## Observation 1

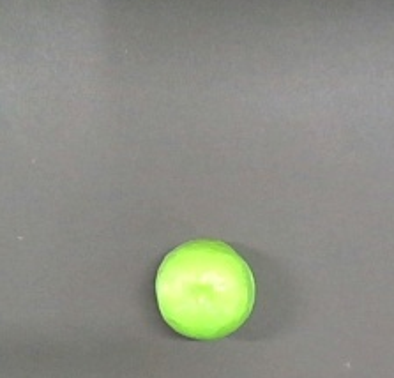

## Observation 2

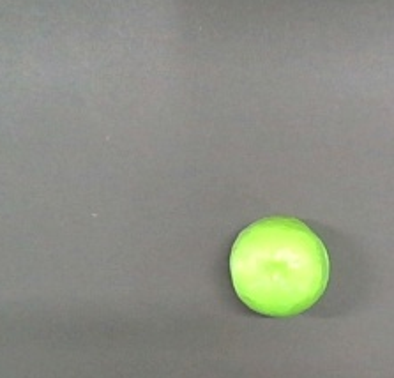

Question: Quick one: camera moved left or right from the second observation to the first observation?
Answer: right

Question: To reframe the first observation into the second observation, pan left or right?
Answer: left

